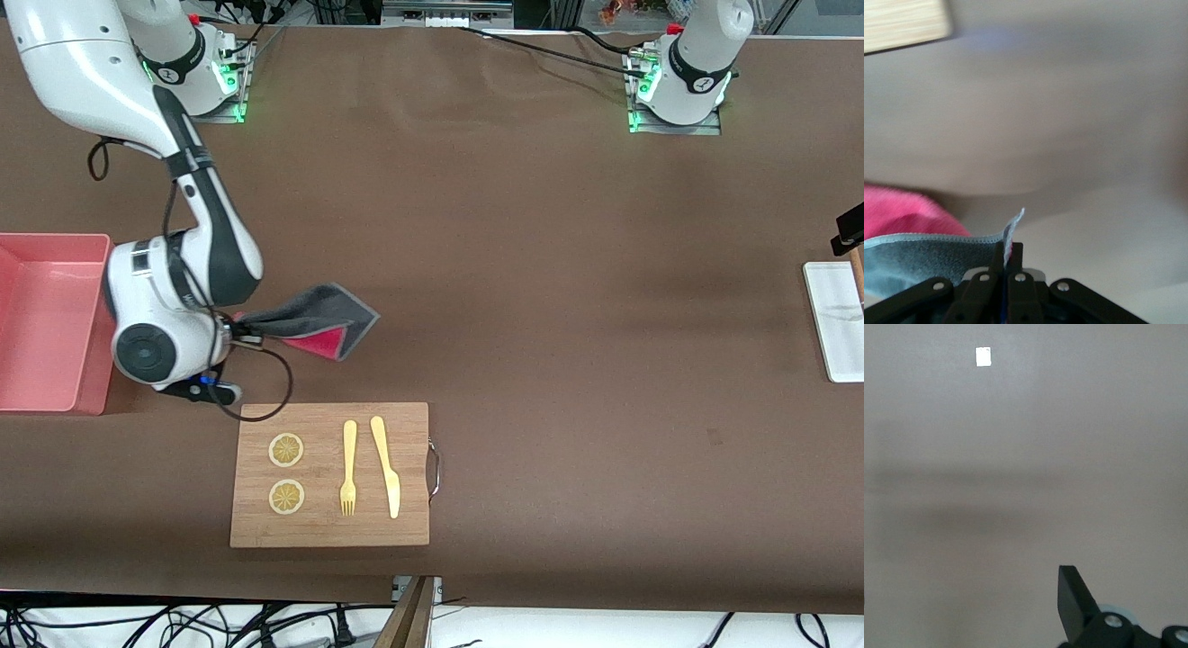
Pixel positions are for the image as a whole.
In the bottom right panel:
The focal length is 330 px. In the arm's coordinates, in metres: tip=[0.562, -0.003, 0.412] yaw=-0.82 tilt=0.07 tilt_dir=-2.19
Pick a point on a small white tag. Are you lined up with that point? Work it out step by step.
Small white tag: at (985, 356)
Going straight down, the gripper lands at: (973, 444)
Offset right in the picture ≈ 0.023 m
Offset up in the picture ≈ 0.148 m
Picture right, in the arm's axes = (cos(yaw), sin(yaw)) = (cos(-0.82), sin(-0.82)) = (0.682, -0.731)
Picture up, in the arm's axes = (-sin(yaw), cos(yaw)) = (0.731, 0.682)
Move = offset right × picture right + offset up × picture up = 0.023 × (0.682, -0.731) + 0.148 × (0.731, 0.682) = (0.124, 0.084) m
Goal = tip + move = (0.562, -0.003) + (0.124, 0.084) = (0.686, 0.081) m
Length of the move = √(0.124² + 0.084²) = 0.150 m
Lined up (within 0.02 m)? 0.150 ≥ 0.02, so no
